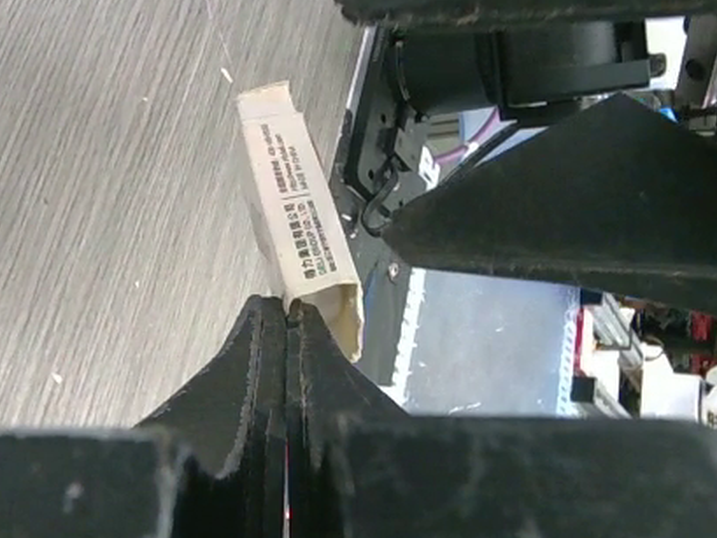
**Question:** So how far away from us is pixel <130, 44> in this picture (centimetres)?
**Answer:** Pixel <130, 44> sits about 26.9 cm away.

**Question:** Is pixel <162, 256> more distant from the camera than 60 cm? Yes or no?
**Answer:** no

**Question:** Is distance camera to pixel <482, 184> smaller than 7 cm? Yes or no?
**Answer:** no

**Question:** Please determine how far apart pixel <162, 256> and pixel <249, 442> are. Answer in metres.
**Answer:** Best guess: 0.226 m.

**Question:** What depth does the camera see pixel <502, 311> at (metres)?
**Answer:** Around 0.616 m.

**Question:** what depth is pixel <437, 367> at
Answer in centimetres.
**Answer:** Somewhere near 50.5 cm.

